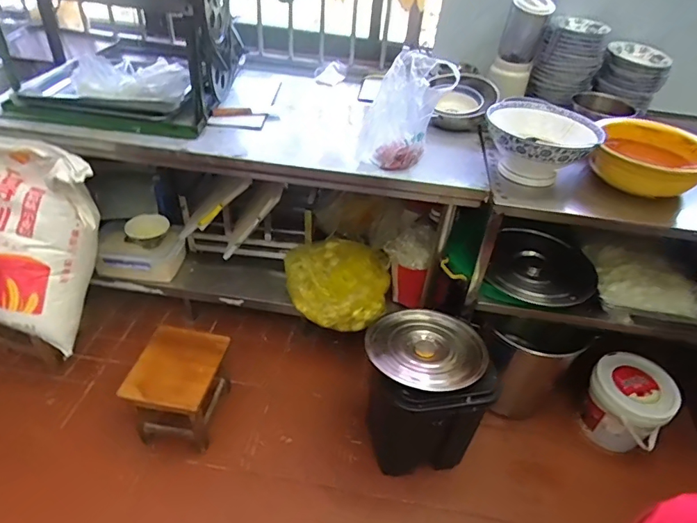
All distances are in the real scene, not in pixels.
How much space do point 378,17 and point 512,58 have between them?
1.526 ft

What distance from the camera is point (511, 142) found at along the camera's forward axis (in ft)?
3.642

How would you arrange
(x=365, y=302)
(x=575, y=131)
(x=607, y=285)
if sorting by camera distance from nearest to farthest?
(x=575, y=131) < (x=607, y=285) < (x=365, y=302)

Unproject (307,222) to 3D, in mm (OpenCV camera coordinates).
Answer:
(-145, -139, 1665)

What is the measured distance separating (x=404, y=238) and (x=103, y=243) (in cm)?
98.5

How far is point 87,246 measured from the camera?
139.4 cm

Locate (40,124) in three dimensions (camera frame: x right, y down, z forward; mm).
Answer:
(-840, -373, 1286)

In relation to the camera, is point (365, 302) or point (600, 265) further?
point (365, 302)

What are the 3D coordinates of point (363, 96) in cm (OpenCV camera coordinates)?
(5.3, -56.7, 161.7)

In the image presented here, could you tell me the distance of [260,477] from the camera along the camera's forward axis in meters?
1.318

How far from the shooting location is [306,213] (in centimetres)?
164.9

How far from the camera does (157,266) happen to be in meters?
1.610

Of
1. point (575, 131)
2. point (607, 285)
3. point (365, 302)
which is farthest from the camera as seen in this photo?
point (365, 302)

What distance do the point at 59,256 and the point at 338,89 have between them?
1.028m

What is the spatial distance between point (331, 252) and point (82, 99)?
0.877 m

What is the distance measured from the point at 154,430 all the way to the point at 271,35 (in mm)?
1331

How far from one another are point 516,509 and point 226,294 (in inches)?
45.04

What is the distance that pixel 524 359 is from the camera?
5.710 ft

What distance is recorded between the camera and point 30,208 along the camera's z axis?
1271 millimetres

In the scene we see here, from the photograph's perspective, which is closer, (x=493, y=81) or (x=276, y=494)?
(x=276, y=494)

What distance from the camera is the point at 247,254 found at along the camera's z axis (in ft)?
5.693

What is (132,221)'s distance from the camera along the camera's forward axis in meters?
1.561

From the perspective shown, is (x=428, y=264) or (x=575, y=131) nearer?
(x=575, y=131)
